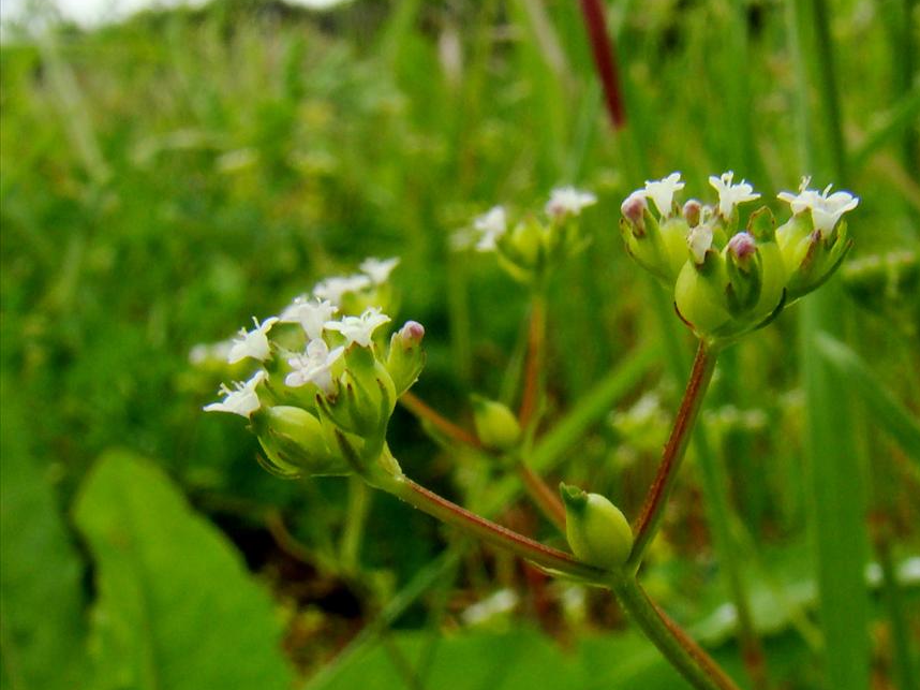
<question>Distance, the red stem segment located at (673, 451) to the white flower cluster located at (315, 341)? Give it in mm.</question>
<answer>17</answer>
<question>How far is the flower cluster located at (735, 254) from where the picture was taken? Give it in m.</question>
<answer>0.068</answer>
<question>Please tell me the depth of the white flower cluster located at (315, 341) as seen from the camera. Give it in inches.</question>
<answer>2.8</answer>
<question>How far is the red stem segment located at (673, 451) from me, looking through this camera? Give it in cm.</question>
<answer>6.5</answer>
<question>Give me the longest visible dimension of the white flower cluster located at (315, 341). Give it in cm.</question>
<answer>1.1</answer>
